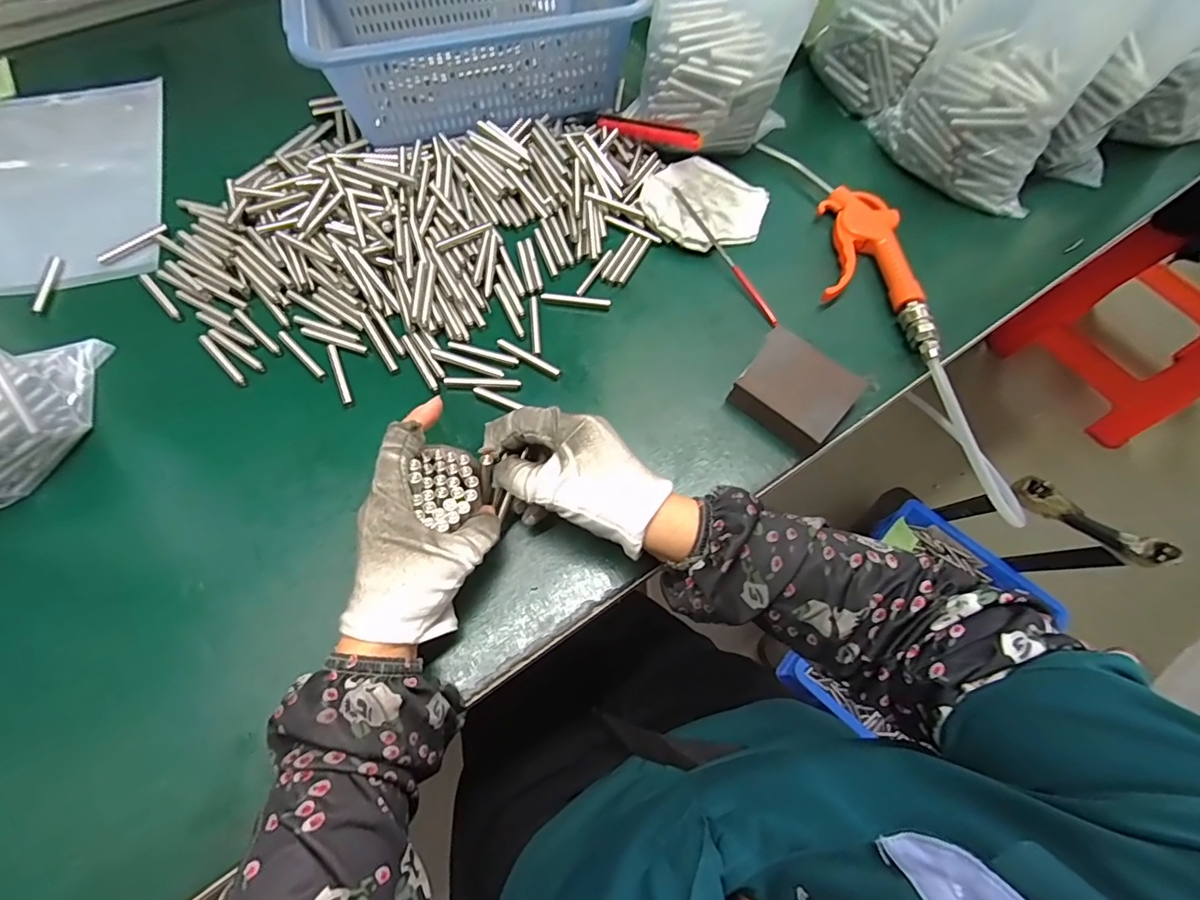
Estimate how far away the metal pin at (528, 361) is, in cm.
41.1
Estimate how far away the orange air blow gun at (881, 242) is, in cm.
45.1
